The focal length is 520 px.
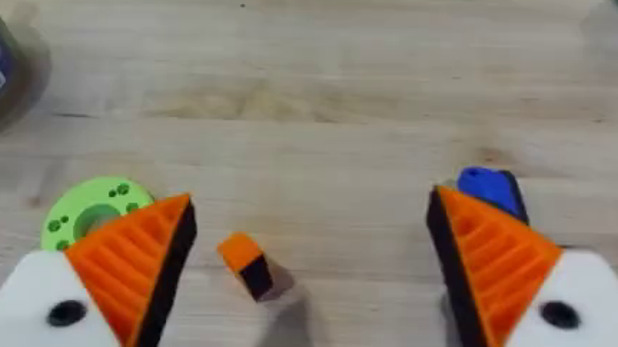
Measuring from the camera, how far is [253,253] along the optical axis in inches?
12.47

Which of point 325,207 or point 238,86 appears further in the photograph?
point 238,86

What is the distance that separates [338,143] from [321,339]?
6.38 inches

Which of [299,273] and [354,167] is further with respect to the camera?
[354,167]

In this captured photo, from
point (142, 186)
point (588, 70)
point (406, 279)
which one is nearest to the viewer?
point (406, 279)

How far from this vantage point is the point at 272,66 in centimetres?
48.5

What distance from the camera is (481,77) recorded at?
475 millimetres

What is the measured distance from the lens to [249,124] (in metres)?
0.457

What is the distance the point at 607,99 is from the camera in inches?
18.19

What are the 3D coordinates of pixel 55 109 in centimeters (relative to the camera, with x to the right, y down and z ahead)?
(-23.0, -5.8, 46.9)

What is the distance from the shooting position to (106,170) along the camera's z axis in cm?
44.1

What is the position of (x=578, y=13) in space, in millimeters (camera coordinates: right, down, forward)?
(257, -153, 505)

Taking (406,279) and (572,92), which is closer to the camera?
(406,279)

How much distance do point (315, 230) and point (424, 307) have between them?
0.100m

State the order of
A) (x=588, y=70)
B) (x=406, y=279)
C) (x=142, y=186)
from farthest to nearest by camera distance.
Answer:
(x=588, y=70) → (x=142, y=186) → (x=406, y=279)

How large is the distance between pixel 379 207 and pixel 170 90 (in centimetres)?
21.7

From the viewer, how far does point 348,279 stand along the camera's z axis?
397 mm

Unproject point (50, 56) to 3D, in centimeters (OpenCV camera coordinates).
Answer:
(-24.7, -11.2, 49.6)

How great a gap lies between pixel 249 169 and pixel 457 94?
0.195 metres

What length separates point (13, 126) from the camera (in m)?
0.462

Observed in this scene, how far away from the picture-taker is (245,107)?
465 millimetres

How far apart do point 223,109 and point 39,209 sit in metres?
0.174

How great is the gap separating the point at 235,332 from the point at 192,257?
0.220ft
